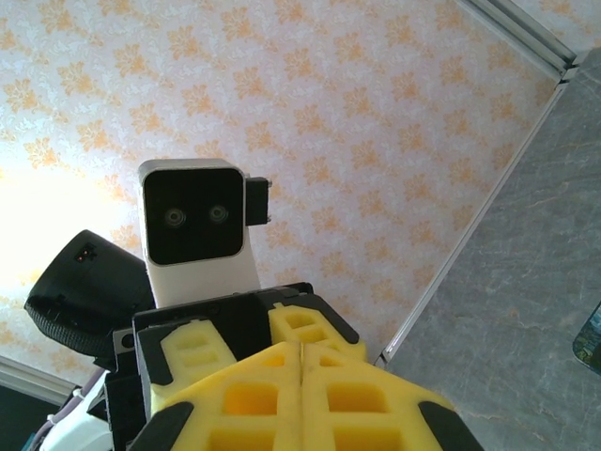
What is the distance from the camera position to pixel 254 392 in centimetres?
7.1

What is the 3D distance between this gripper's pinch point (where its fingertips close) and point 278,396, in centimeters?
2.6

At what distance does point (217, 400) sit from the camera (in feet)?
0.213

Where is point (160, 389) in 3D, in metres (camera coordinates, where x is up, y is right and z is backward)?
(-0.047, -0.041, -0.103)

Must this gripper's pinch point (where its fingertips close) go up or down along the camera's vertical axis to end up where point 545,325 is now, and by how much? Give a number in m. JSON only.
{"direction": "down", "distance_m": 0.089}

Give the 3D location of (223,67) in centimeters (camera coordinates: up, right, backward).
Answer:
(26.8, -14.0, -63.0)

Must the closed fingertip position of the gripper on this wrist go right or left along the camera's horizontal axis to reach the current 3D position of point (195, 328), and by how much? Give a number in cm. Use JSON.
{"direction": "left", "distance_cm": 4.0}

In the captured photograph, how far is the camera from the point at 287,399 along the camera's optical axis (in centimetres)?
6.5

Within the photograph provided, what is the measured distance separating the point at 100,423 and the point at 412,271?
598mm

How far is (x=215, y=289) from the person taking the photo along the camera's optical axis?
0.171m

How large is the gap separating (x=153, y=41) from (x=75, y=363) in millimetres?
624

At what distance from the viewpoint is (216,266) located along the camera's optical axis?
169mm

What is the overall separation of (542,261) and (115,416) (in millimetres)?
516

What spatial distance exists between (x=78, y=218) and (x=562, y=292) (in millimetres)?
759

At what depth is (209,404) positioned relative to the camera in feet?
0.207

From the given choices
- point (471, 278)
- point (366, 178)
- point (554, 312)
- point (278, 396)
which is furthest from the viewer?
point (366, 178)

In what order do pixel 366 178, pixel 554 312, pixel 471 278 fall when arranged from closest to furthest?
pixel 554 312
pixel 471 278
pixel 366 178

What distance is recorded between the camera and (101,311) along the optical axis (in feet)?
0.682

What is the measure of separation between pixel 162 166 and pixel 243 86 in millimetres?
539

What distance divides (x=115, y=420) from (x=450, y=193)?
2.289 feet

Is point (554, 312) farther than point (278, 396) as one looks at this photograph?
Yes

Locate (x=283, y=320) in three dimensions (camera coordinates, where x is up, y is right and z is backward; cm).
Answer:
(-3.9, -0.8, -14.4)

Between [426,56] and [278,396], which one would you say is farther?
[426,56]

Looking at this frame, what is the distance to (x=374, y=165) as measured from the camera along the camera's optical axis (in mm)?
696

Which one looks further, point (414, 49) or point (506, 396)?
point (414, 49)

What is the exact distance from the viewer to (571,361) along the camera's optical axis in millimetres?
389

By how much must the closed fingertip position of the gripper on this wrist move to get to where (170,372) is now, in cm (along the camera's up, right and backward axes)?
(-1.0, -4.1, -1.7)
